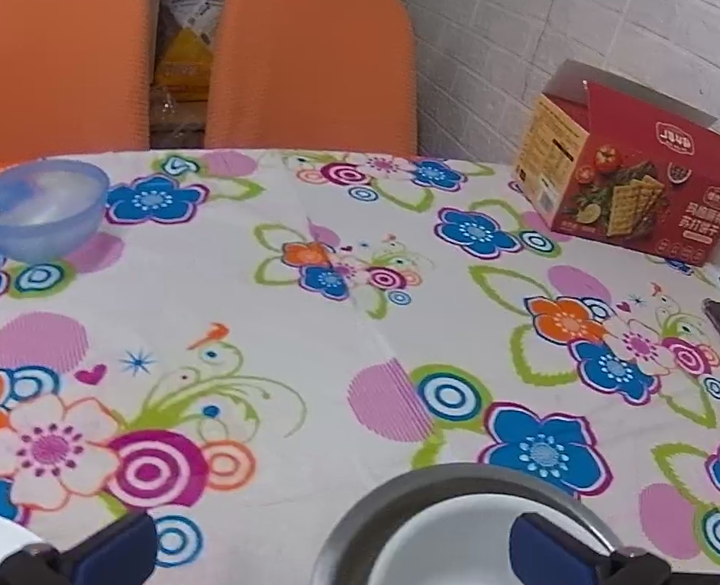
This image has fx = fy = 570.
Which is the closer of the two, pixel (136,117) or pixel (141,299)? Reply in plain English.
The closer one is pixel (141,299).

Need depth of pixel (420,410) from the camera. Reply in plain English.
Roughly 0.314 meters.

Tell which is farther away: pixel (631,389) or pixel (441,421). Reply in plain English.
Pixel (631,389) is the farther one.

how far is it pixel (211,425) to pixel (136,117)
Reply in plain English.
I get 0.689 meters.

